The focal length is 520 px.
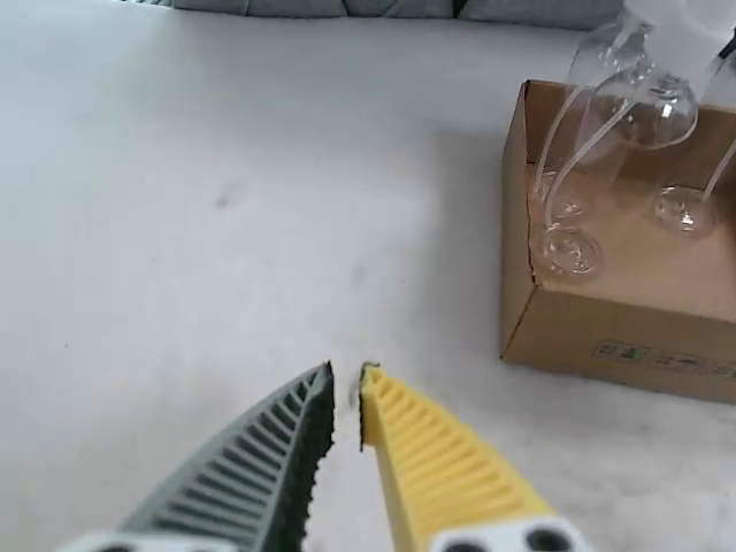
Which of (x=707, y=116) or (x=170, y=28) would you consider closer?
(x=707, y=116)

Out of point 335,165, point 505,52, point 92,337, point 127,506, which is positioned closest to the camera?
point 127,506

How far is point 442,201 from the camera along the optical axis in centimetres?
35.4

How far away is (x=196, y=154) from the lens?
1.252ft

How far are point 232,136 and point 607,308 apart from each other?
0.294 meters

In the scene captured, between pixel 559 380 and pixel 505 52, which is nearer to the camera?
pixel 559 380

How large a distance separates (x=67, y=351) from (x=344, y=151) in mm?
224

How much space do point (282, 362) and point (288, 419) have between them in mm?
166

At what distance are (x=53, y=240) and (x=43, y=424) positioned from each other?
12.7 centimetres

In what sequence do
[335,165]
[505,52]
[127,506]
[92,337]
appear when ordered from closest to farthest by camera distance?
[127,506] → [92,337] → [335,165] → [505,52]

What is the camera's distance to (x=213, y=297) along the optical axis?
0.298 m

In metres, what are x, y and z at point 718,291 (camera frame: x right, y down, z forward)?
(0.203, 0.010, 0.303)

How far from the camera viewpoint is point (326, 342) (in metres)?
0.280

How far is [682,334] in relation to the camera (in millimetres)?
227

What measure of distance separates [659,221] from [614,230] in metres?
0.031

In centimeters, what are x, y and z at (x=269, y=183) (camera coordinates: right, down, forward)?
(-7.0, -6.3, 36.3)

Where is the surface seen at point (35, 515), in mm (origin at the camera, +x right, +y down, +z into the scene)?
(-141, 102, 218)

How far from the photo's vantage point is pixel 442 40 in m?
0.489

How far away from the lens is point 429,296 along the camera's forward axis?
303 mm

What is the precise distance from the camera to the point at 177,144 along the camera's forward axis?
38.9cm

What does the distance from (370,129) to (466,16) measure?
192 millimetres

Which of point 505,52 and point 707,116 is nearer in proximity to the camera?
point 707,116

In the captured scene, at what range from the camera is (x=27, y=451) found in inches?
9.34
